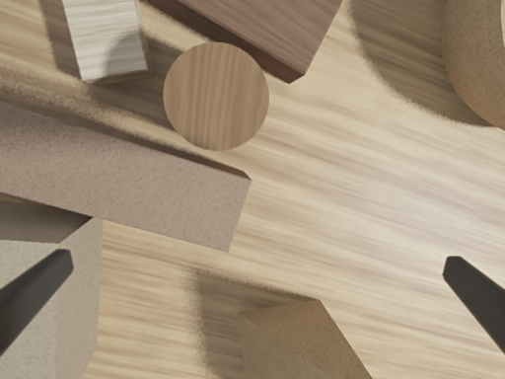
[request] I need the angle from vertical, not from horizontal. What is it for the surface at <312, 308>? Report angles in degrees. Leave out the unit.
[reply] 0
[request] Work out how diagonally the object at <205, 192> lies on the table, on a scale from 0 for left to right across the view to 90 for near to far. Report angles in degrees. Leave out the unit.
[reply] 18
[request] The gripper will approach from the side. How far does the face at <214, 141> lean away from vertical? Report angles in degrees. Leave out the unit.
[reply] 90
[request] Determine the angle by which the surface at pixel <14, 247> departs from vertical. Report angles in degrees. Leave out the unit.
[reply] 90
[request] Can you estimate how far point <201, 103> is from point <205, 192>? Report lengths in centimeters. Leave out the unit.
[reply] 4.8
